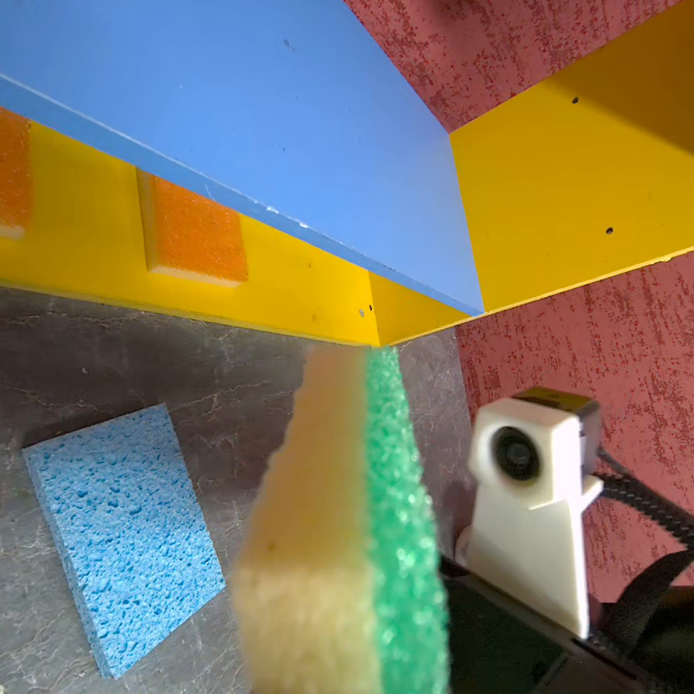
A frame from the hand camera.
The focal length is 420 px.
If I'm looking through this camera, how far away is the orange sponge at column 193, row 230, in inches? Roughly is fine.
~12 in
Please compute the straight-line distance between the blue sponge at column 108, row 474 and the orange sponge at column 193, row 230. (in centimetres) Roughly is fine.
~16 cm
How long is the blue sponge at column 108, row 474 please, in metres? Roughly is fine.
~0.12 m
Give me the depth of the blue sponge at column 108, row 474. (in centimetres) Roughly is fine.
~24 cm
